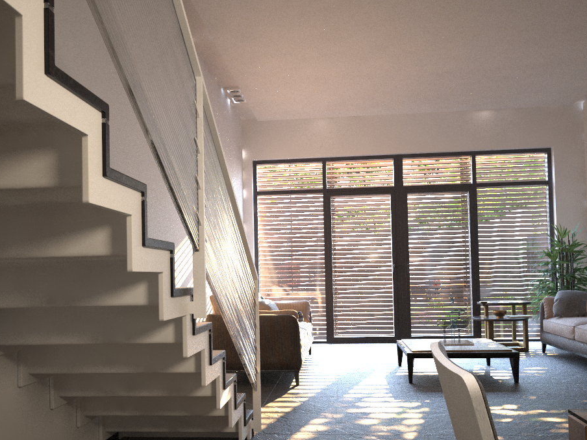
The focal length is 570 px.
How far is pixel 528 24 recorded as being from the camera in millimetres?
5694

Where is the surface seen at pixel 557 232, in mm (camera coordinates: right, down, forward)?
(3632, 179, 7993)

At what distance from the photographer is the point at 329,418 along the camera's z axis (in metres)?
4.17

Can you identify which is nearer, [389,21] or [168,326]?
[168,326]

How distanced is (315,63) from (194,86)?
443 cm

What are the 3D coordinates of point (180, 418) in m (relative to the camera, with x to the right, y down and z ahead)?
(-0.69, 1.22, 3.45)

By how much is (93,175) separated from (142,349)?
137cm

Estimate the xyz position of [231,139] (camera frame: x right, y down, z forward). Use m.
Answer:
(-0.88, -1.14, 8.24)

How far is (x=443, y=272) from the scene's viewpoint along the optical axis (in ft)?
29.1

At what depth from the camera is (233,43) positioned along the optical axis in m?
5.92

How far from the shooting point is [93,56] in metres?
3.66

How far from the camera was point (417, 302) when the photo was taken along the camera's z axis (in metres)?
8.86

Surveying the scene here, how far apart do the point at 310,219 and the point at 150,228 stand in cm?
476

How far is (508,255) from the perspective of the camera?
8816 mm

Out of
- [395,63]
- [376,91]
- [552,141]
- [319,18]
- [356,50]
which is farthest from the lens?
[552,141]

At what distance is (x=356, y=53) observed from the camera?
6.29m

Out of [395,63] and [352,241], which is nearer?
[395,63]

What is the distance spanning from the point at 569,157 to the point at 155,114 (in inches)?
326

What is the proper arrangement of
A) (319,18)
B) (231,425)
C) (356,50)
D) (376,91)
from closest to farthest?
(231,425), (319,18), (356,50), (376,91)

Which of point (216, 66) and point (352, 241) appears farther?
point (352, 241)

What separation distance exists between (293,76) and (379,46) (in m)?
1.23

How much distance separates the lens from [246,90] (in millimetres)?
7392

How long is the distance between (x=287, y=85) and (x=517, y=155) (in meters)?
3.96
